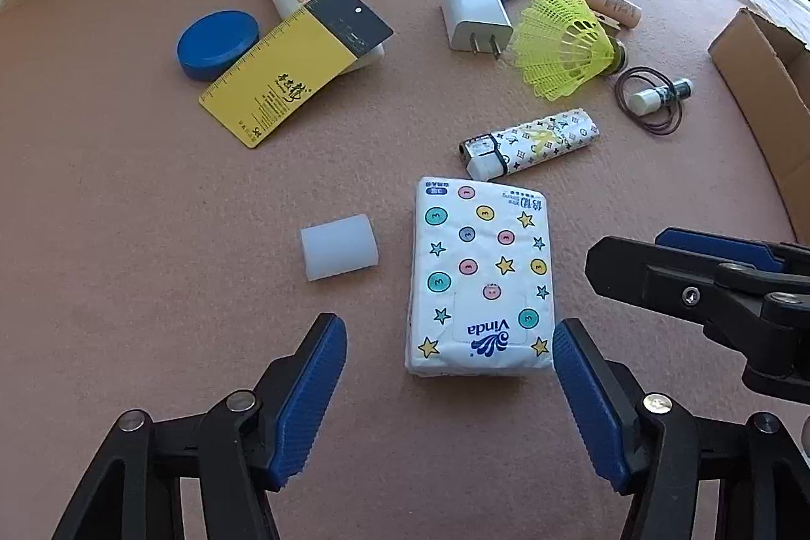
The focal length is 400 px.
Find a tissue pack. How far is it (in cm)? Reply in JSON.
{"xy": [480, 280], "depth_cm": 14.3}
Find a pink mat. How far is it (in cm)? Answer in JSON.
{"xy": [120, 260], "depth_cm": 13.7}
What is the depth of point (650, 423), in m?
0.066
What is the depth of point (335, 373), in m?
0.103
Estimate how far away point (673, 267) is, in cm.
9.9
